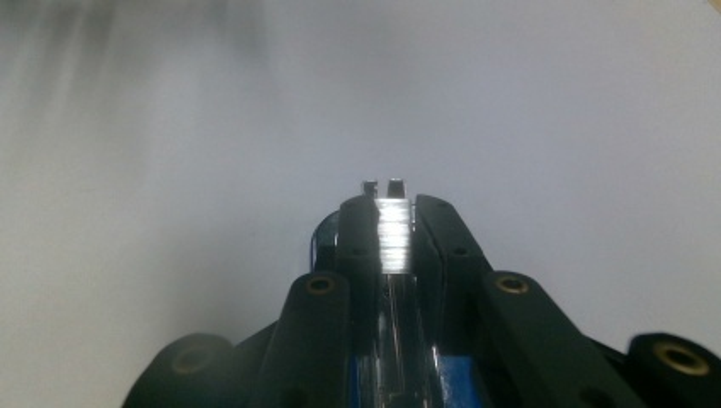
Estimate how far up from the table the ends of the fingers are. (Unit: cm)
The tips are 4.4 centimetres up.
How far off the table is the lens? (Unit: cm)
It's 14.5 centimetres up.
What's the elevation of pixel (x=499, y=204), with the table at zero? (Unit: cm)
It's 0.0 centimetres up.
